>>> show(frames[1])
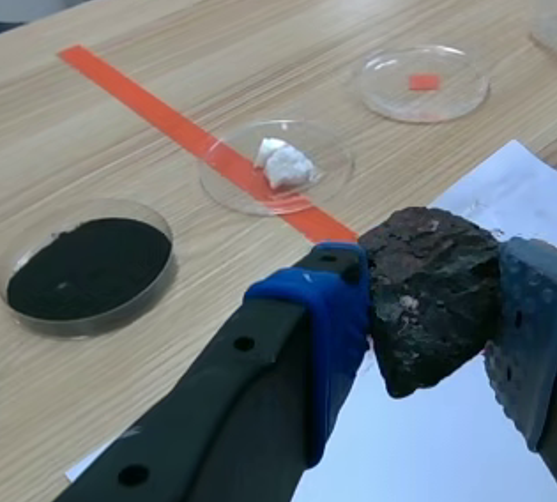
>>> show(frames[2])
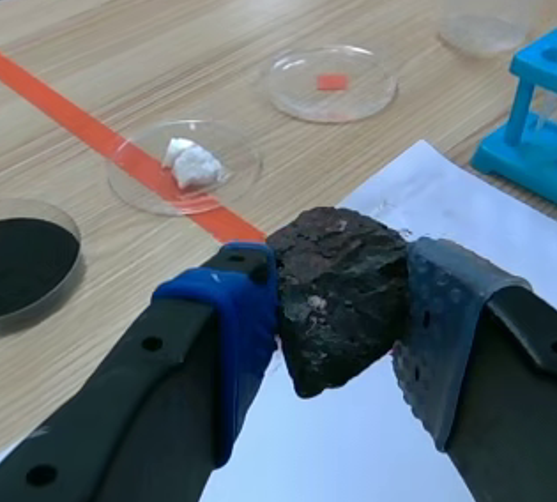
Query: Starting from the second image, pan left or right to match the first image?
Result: left
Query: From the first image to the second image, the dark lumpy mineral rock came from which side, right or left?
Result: right
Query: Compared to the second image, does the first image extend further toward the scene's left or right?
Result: left
